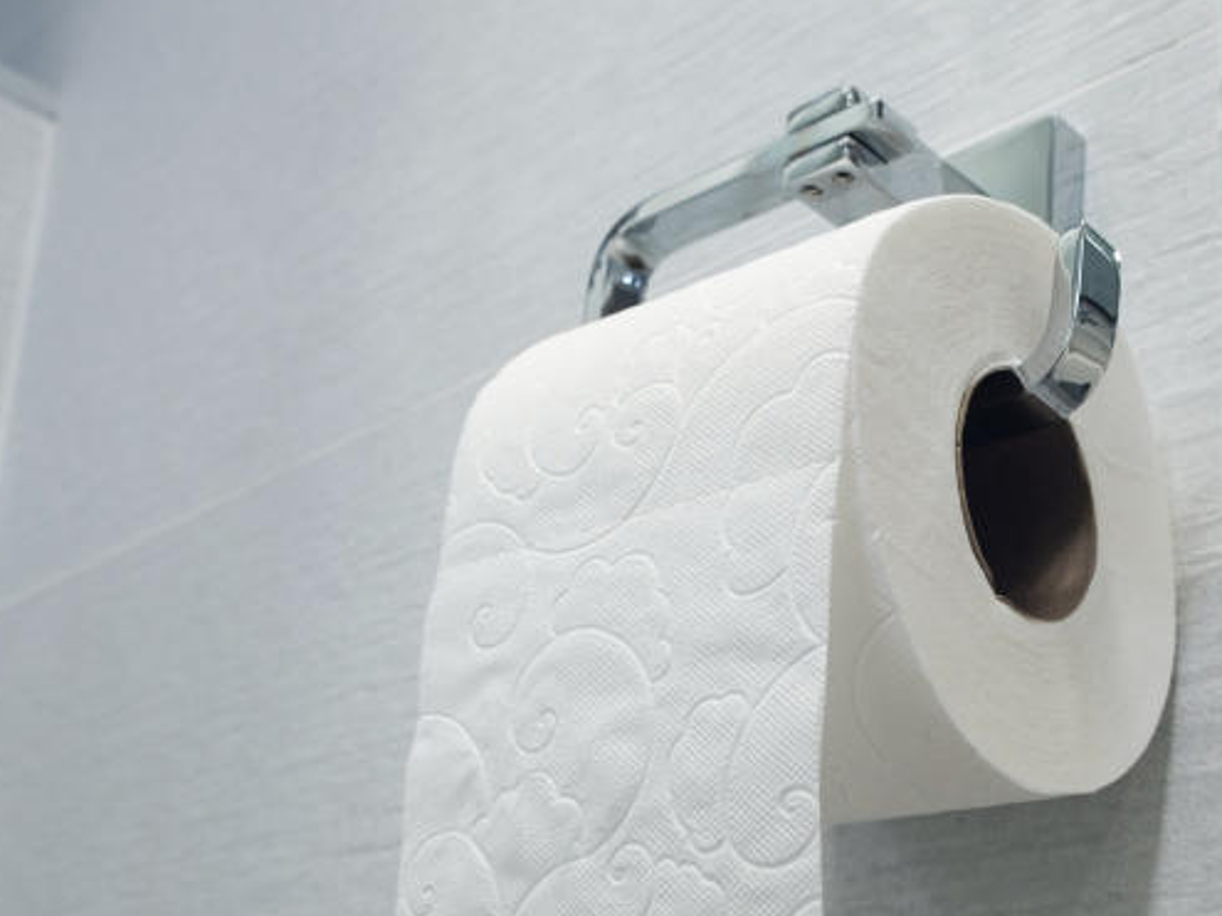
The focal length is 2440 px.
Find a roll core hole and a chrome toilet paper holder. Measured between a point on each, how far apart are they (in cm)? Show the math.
Roll core hole: pixel (1025, 499), depth: about 45.3 cm
Chrome toilet paper holder: pixel (882, 176), depth: about 46.3 cm
Difference in the image plane: about 6.8 cm
Depth difference = 46.3 - 45.3 = 1.0 cm
Straight-line distance = sqrt(difference in the image plane^2 + depth difference^2) = sqrt(6.8^2 + 1.0^2) = 6.9 cm
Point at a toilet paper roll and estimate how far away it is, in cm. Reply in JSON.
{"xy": [741, 709], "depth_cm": 39.7}
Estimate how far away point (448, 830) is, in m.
0.441
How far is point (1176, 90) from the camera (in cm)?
47.9
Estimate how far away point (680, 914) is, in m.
0.397
